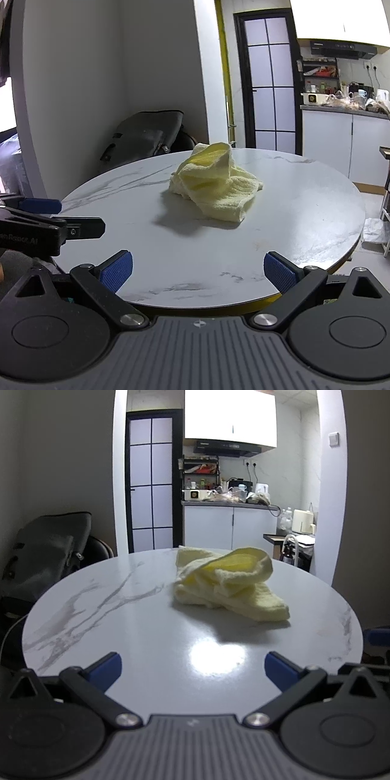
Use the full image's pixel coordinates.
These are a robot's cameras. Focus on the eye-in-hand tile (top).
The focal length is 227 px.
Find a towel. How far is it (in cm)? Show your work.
Pixel: (218, 185)
Edges: (199, 208), (233, 159)
Apparent size = √((233 − 199)² + (208 − 159)²) = 60 px
Real size ≈ 7.9 cm
Depth = focal length × real size / apparent size = 227 × 7.9 / 60 = 29.9 cm
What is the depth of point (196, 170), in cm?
29.9
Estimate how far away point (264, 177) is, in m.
0.418
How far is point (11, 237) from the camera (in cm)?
11.1
